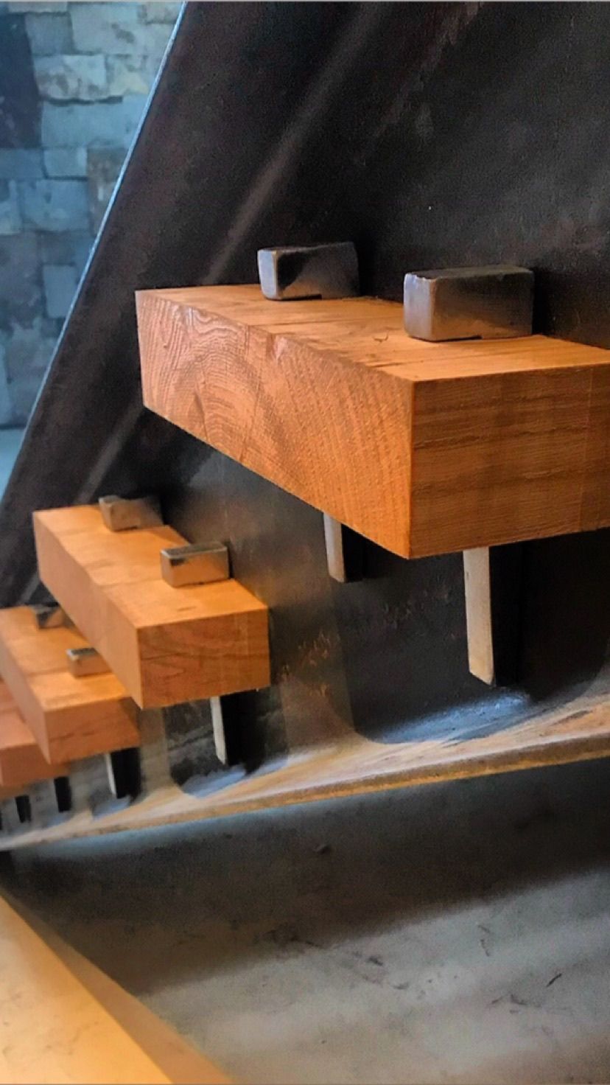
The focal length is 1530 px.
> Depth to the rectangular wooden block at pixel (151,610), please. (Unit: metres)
1.568 m.
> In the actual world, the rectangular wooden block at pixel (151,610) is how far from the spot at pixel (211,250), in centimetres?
38.4 cm.
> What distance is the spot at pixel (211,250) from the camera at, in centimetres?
139.9 cm.
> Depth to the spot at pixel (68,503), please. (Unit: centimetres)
190.0 cm.
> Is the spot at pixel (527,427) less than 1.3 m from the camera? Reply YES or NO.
YES.
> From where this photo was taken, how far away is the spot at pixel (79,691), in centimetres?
183.0 cm.
